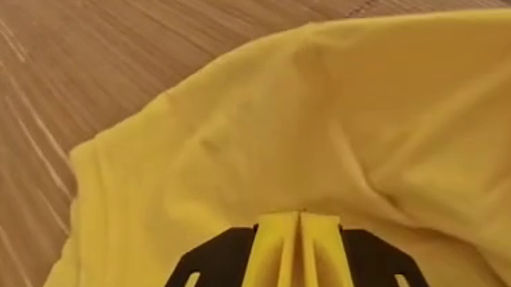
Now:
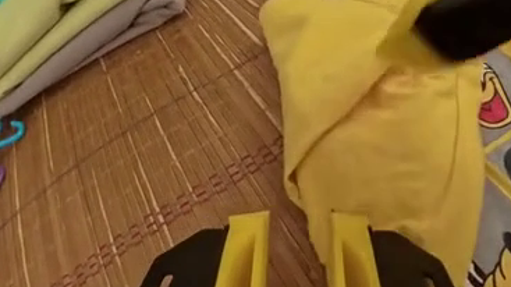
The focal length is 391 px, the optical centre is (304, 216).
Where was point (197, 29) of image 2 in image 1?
out of view
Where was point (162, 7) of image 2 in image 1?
out of view
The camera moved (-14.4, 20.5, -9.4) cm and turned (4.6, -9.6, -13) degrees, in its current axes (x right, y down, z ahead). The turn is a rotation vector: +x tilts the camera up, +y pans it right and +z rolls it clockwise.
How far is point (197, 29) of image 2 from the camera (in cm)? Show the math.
Same point in image 1: out of view, so can't triangulate
Estimated depth ≈ 33.8 cm
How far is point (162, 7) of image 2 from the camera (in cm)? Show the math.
Same point in image 1: out of view, so can't triangulate
Estimated depth ≈ 34.0 cm
